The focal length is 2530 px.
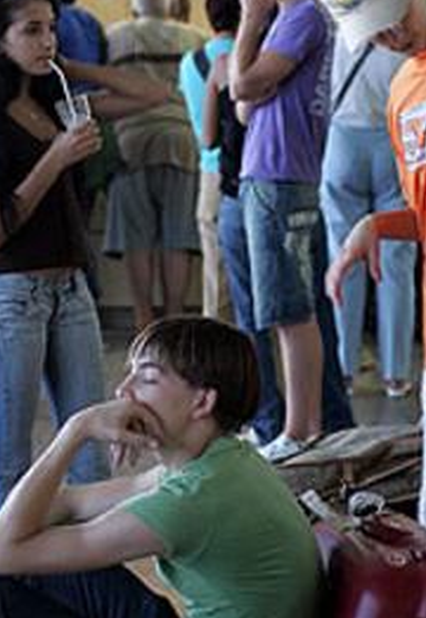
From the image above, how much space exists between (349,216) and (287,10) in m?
1.86

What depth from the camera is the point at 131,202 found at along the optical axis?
35.4ft

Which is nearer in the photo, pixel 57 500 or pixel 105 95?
pixel 57 500

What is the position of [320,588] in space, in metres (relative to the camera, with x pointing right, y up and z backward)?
(0.17, -0.44, -3.99)

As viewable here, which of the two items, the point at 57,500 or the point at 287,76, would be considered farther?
the point at 287,76

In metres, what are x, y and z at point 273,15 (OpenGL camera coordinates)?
(0.18, 0.88, -7.61)

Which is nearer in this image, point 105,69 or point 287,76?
point 105,69

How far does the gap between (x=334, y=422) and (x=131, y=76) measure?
194 centimetres

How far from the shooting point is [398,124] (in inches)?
192

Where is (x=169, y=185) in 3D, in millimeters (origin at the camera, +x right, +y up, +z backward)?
(-186, 524, -10768)

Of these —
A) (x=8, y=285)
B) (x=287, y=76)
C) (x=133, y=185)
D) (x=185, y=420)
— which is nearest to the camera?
(x=185, y=420)

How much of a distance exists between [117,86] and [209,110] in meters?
2.02

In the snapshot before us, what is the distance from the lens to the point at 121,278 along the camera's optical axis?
1157 cm

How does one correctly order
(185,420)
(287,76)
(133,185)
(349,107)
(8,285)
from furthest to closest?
(133,185) > (349,107) > (287,76) > (8,285) > (185,420)

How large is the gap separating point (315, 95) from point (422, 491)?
2.61 m

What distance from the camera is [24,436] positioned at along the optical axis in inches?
219

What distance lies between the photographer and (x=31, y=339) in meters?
5.56

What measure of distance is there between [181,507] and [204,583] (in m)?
0.16

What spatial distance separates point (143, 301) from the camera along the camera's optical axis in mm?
10800

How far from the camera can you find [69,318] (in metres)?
5.63

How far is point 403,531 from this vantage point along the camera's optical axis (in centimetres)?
406

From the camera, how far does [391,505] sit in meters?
5.50

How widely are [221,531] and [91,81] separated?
247 cm
